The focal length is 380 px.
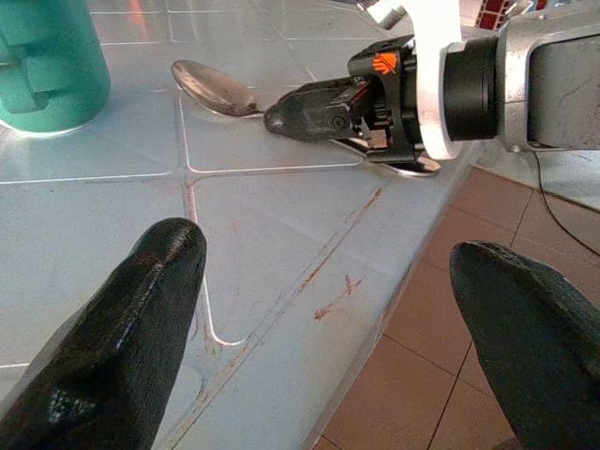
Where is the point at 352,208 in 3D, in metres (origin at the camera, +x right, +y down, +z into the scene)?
(0.025, -0.008, 0.193)

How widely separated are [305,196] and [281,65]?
6.89 inches

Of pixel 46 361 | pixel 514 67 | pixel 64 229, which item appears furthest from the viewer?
pixel 64 229

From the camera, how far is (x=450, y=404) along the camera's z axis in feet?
2.729

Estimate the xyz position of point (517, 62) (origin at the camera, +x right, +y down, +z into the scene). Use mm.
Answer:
(87, -66, 153)

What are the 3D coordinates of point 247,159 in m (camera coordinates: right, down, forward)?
(-0.033, -0.038, 0.221)

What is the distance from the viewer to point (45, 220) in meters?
0.183

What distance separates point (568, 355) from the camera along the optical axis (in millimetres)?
62

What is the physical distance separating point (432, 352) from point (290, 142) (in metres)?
0.824

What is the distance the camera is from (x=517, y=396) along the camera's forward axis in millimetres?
74

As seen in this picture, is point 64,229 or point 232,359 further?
point 64,229

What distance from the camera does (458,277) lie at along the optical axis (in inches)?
3.85

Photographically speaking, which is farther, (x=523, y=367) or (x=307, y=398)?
(x=307, y=398)

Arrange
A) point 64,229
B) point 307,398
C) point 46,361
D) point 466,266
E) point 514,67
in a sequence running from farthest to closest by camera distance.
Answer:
point 64,229
point 514,67
point 307,398
point 466,266
point 46,361

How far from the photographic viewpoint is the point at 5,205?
7.51 inches

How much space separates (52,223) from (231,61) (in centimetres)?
21.2

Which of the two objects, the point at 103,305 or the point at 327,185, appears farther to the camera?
the point at 327,185

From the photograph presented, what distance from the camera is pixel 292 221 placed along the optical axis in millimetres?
186

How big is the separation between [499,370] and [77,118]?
0.256 metres

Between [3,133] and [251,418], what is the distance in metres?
0.241

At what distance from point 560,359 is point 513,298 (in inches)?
0.58

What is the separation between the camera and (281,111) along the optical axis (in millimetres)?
223

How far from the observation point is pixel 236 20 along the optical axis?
415mm
